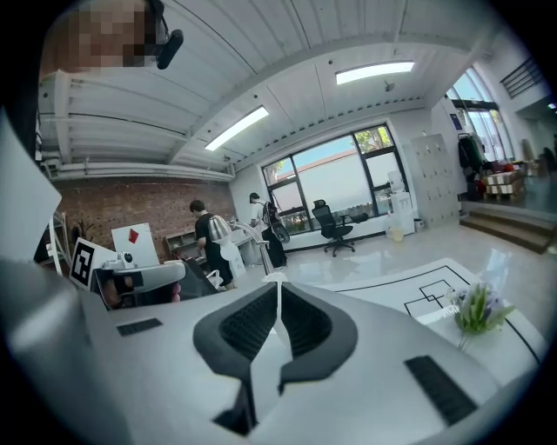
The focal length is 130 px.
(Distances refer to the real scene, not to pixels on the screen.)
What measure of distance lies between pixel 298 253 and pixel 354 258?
1.411m

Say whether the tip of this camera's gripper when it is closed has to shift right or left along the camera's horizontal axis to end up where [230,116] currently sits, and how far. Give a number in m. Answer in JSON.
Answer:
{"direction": "left", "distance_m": 0.808}

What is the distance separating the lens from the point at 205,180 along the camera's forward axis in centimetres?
310.4

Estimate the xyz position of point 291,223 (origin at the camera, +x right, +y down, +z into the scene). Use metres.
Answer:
(0.338, 0.112, 3.636)

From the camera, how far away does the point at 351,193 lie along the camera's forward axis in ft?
9.645

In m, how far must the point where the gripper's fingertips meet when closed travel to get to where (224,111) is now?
2.165

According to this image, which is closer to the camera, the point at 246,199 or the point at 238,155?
the point at 238,155

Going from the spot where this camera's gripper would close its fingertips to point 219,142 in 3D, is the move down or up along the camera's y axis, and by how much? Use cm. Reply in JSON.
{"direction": "up", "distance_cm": 131.6}

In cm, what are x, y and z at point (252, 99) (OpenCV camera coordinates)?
(-40.6, -181.2, 153.9)

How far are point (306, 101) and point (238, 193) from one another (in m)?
2.946

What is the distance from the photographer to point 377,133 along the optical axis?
7.853ft

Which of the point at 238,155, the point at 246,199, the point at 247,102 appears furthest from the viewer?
the point at 246,199

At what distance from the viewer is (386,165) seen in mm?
2467

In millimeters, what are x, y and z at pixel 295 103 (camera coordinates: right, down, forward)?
(271, -2024, 1836)

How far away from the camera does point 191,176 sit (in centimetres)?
249.8

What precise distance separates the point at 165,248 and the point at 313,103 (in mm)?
3813

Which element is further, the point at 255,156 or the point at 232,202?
the point at 232,202

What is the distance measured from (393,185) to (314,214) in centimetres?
173.9

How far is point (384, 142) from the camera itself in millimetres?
2378

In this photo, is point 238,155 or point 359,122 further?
point 238,155

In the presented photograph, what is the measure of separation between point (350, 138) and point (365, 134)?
41.1 cm

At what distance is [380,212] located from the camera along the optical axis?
271.2 centimetres

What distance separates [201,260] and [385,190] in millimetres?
4338

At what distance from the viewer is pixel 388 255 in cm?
169.9

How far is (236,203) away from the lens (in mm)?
3913

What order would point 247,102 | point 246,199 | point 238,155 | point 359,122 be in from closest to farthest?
1. point 247,102
2. point 359,122
3. point 238,155
4. point 246,199

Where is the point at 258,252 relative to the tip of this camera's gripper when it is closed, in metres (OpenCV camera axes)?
(-0.579, 0.827, 3.327)
